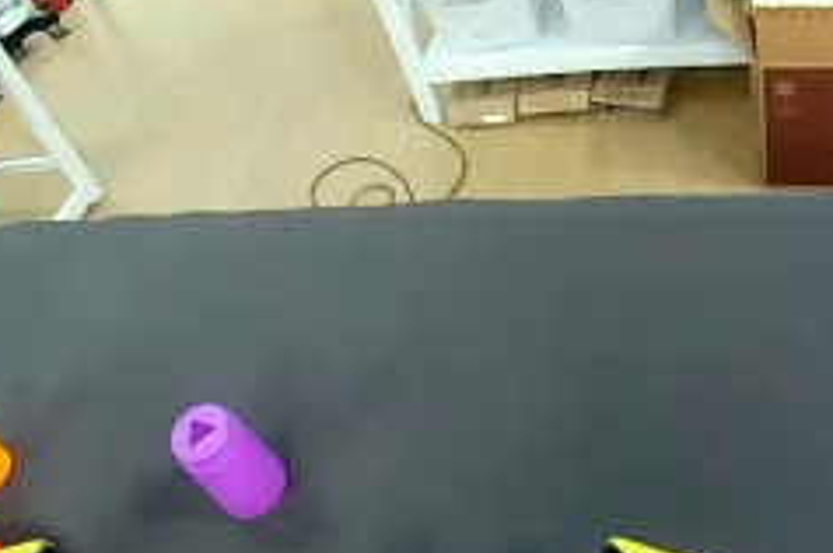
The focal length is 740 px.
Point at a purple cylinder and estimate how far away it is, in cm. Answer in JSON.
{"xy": [211, 442], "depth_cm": 31.5}
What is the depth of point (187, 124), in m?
2.266
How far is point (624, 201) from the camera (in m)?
0.390
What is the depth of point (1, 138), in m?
2.792
